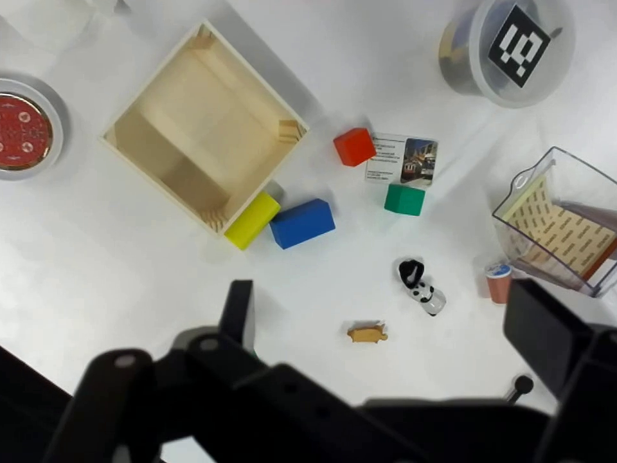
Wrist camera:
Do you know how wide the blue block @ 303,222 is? Approx. 4cm.
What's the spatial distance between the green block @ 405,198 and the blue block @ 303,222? Approx. 12cm.
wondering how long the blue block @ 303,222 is Approx. 6cm.
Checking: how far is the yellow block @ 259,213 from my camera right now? Approx. 46cm.
